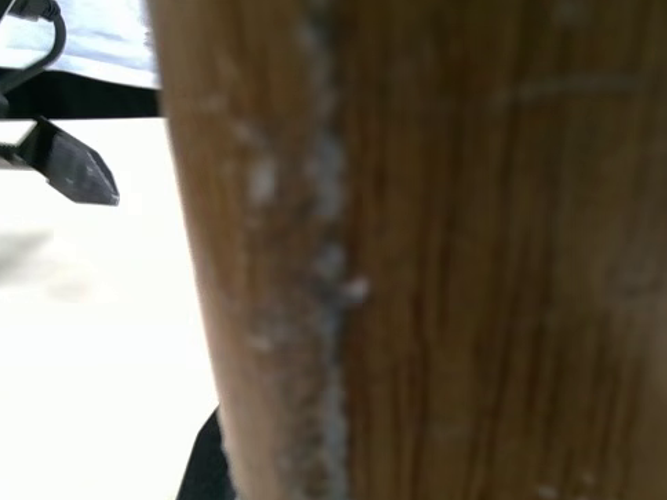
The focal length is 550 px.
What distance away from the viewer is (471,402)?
0.041 m

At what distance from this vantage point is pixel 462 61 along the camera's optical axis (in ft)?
0.106

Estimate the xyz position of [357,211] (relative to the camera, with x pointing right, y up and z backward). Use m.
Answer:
(0.002, 0.003, -0.037)

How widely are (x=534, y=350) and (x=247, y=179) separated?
0.024 metres

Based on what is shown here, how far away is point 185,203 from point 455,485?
0.107 ft

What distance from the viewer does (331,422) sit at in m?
0.044

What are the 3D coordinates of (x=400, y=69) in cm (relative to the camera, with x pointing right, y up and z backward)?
(0.4, 1.1, -3.3)

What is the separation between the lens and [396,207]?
0.119 feet

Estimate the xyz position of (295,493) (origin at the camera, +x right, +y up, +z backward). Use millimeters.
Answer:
(-3, -22, -48)

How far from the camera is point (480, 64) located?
0.032 metres

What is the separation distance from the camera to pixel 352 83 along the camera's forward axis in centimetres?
3.3

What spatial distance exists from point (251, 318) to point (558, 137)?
0.084 ft

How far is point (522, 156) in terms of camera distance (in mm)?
34

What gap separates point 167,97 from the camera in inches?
1.58

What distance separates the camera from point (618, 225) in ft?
0.114

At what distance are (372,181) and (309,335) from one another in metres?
0.013

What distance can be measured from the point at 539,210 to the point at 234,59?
0.021 m
